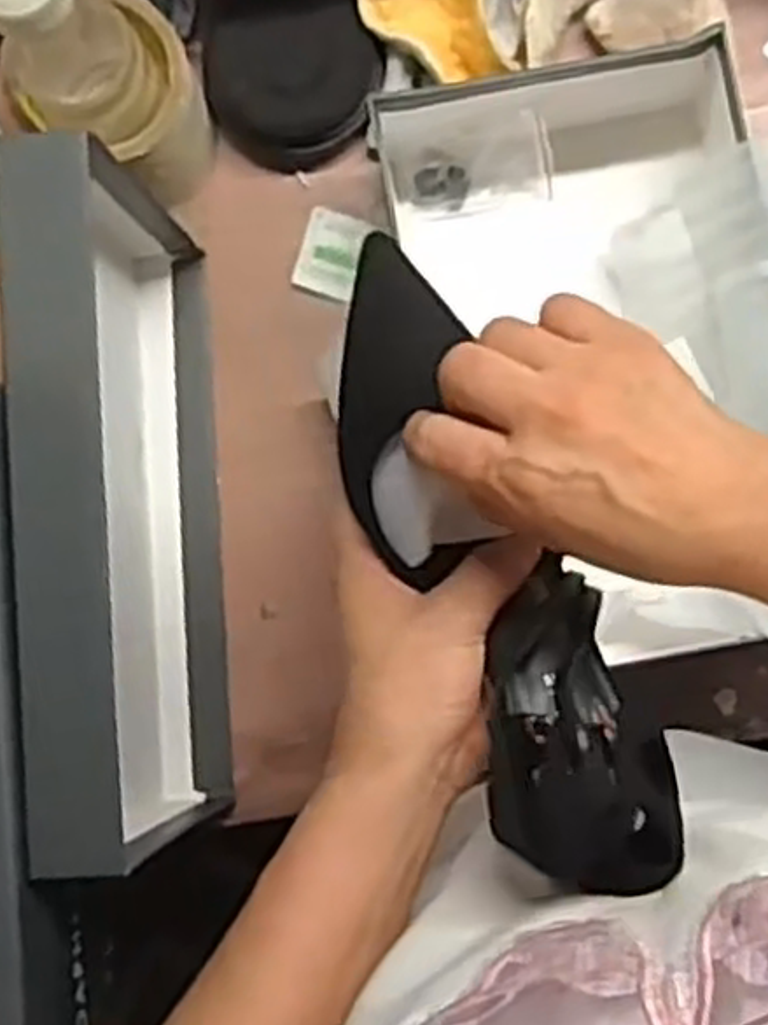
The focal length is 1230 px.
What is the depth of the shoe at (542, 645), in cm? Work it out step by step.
Edge pixels: (367, 233), (659, 891)
Real size across the view ≈ 26.6 cm
Size in pixels = √((659 − 367)² + (891 − 233)²) = 720 px
Depth = focal length × real size / size in pixels = 1230 × 26.6 / 720 = 45.4 cm
